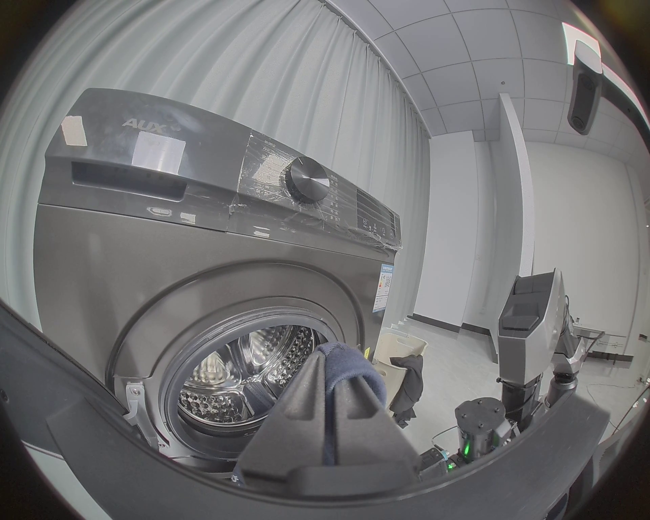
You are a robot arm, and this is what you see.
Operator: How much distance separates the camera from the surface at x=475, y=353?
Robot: Approximately 1.28 m
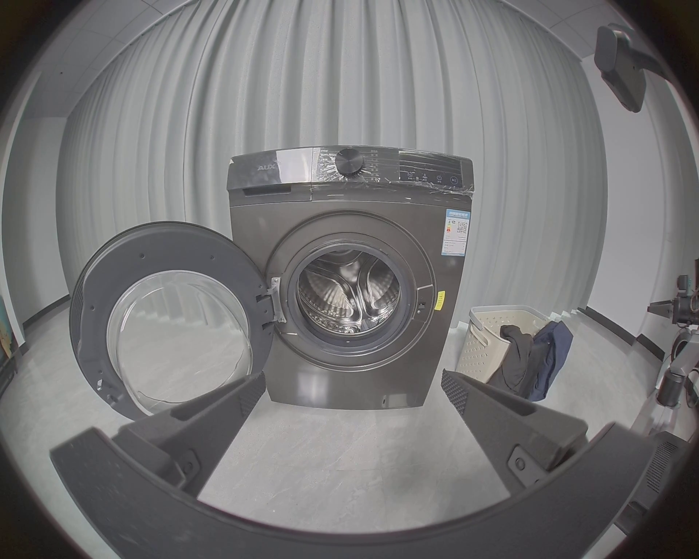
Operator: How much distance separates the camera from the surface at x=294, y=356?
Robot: Approximately 0.54 m
